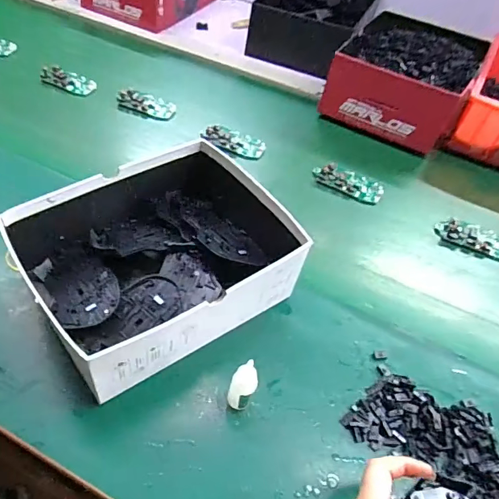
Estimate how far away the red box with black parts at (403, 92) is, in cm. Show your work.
Opposite edges: (334, 54), (464, 105)
Physical span ≈ 22.5 cm
Span in pixels = sqrt((464 - 334)^2 + (105 - 54)^2) = 140 px
Focal length ≈ 440 px
Depth = focal length * physical span / span in pixels = 440 * 22.5 / 140 = 70.7 cm
